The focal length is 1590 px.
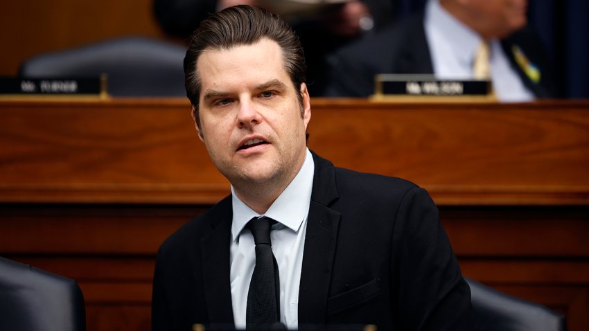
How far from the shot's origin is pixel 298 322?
2721 mm

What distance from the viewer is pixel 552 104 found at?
4121mm

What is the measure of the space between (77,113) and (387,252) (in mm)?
1721

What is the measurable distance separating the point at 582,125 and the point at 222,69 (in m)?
1.57

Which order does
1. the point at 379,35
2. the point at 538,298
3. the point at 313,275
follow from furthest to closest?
the point at 379,35 > the point at 538,298 > the point at 313,275

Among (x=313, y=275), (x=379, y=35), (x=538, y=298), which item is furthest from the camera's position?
(x=379, y=35)

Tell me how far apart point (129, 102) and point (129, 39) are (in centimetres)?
176

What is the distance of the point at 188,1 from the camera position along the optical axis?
20.7ft

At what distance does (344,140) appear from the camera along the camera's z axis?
4.18m

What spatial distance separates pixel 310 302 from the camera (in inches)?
106

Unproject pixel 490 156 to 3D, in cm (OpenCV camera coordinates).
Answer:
(51, -2, 409)

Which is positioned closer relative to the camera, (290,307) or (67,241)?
(290,307)

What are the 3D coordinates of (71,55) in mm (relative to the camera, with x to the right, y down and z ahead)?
(-819, -405, 5828)

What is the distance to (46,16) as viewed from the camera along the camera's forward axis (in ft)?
25.9

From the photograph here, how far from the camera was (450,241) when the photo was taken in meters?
4.03

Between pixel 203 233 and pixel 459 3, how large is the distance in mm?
2930

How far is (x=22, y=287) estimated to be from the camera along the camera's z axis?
269 centimetres

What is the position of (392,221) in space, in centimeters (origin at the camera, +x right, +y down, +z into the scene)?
(17, 10, 279)

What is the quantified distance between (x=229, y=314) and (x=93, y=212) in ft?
4.65

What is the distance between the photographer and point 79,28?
26.0ft

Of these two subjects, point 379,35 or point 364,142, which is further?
point 379,35

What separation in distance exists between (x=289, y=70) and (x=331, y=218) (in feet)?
0.91

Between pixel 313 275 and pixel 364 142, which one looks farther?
pixel 364 142
